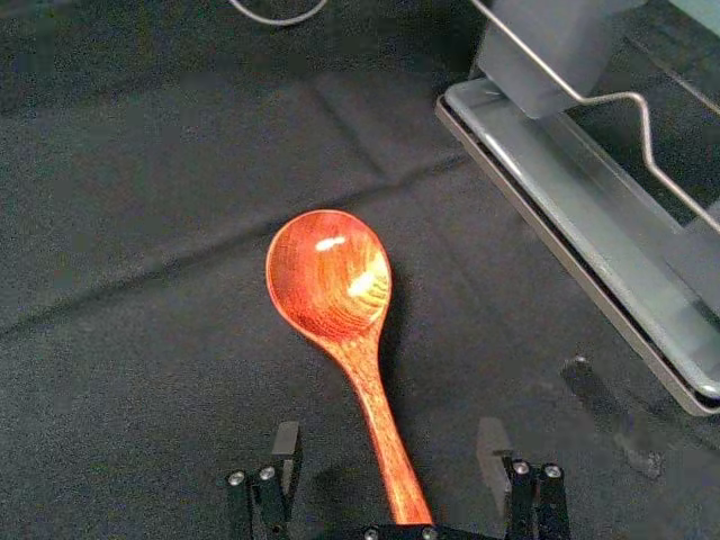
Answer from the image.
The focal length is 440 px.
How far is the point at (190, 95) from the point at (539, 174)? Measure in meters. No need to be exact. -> 0.23
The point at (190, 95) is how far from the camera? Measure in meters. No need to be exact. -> 0.30
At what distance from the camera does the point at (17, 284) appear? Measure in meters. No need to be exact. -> 0.22
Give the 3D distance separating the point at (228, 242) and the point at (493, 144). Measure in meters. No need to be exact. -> 0.17
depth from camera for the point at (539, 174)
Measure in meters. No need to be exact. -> 0.27
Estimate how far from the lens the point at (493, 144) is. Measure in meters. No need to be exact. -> 0.28
